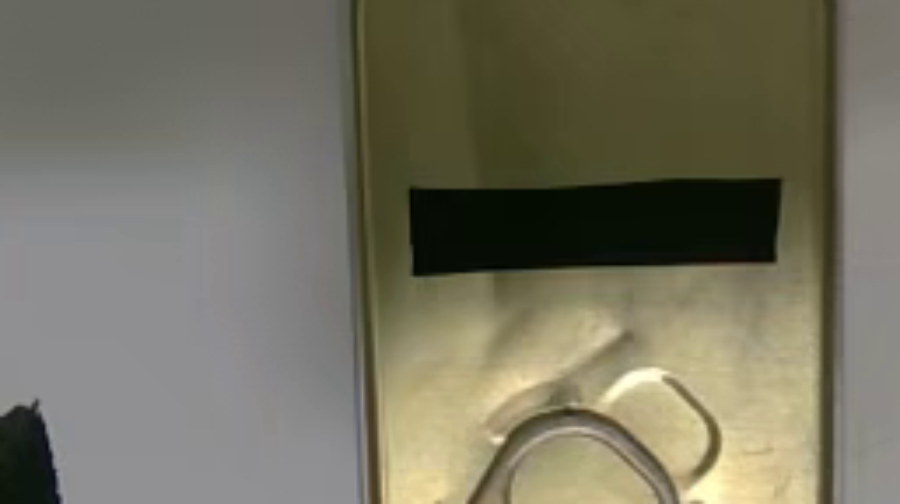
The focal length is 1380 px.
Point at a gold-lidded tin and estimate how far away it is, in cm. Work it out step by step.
Position in the image: (590, 40)
Opposite edges: (362, 292), (835, 292)
Apparent size = 835 - 362 = 473 px
Real size: about 5.6 cm
Depth = focal length * real size / apparent size = 1380 * 5.6 / 473 = 16.3 cm
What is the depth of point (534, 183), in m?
0.160
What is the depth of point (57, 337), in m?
0.200
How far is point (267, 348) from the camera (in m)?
0.203
